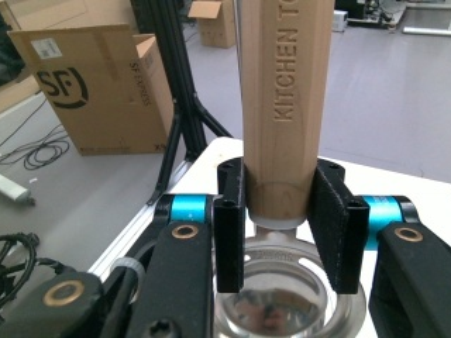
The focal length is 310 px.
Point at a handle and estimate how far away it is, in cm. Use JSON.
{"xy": [285, 90], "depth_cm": 8.6}
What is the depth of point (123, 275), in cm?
6.6
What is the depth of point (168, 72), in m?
1.310
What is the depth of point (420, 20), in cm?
279.3
